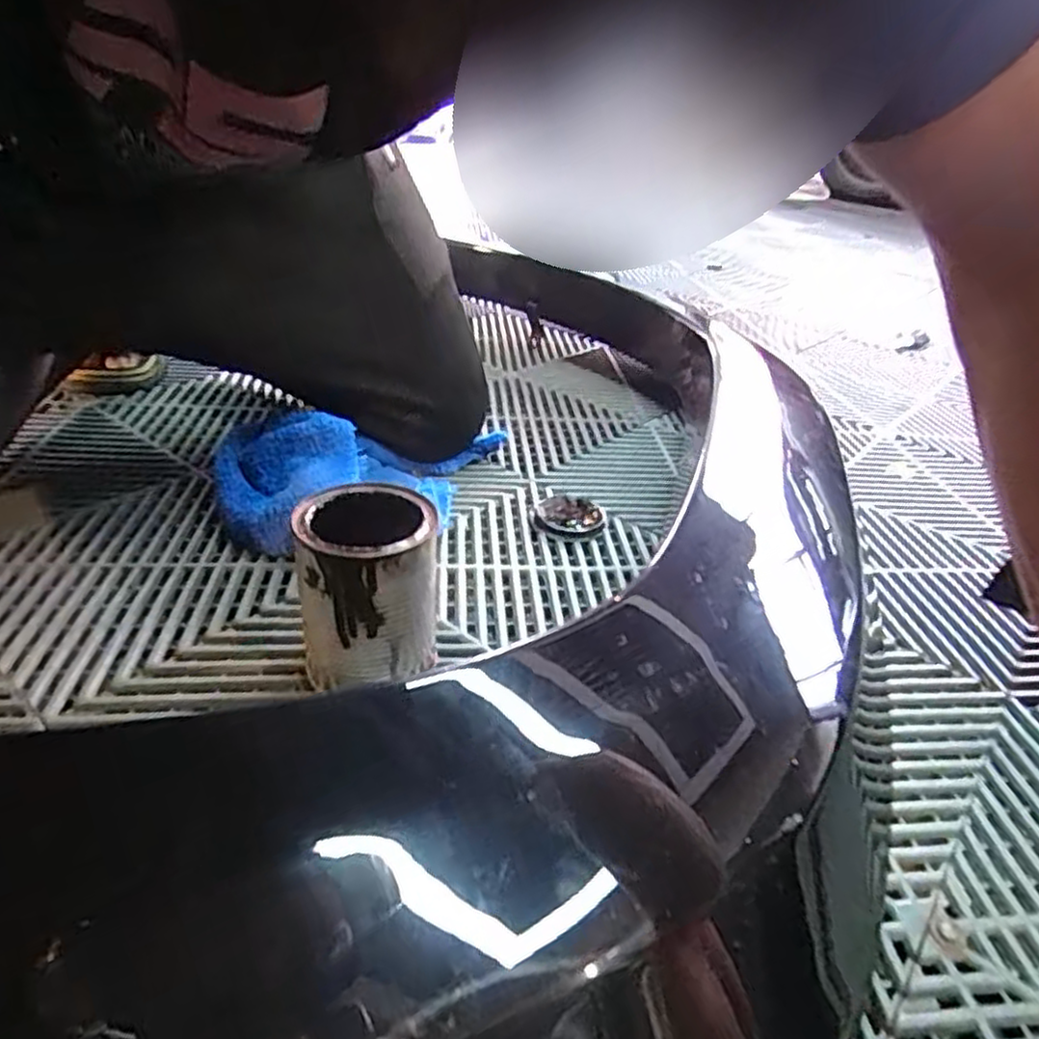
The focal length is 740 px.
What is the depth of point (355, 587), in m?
0.380
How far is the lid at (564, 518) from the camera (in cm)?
61.4
